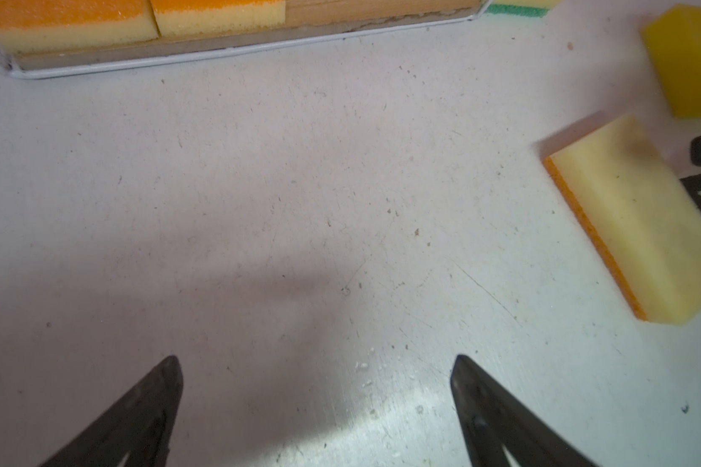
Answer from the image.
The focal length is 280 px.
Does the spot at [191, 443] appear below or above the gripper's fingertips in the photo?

Below

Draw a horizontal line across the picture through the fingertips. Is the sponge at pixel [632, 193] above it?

Yes

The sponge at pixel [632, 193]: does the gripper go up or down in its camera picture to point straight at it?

Up

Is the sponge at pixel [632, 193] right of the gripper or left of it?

Right

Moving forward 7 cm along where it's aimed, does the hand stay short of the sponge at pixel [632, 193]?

Yes

